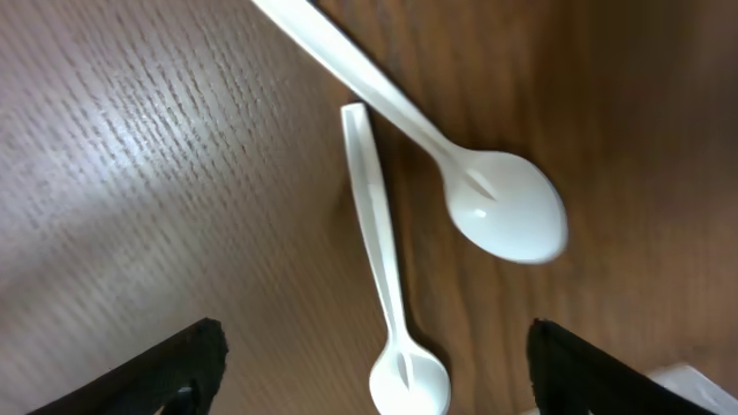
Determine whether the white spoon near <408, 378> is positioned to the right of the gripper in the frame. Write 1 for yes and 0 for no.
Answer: 1
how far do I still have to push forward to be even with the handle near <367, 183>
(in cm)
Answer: about 6.3 cm
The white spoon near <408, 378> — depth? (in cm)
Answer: about 17.8 cm
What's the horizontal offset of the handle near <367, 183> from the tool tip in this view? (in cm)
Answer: 0.1 cm to the left
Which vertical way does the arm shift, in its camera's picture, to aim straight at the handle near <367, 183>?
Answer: up
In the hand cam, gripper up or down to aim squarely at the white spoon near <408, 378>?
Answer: down
